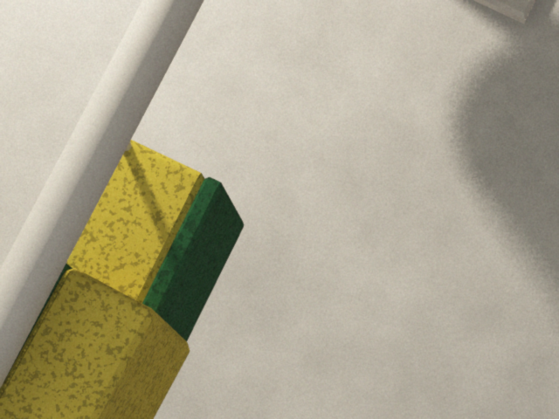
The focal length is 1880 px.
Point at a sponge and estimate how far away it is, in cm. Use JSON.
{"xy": [160, 236], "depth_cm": 59.1}
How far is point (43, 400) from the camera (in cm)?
56.0
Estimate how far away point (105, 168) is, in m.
0.554
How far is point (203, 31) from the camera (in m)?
0.885
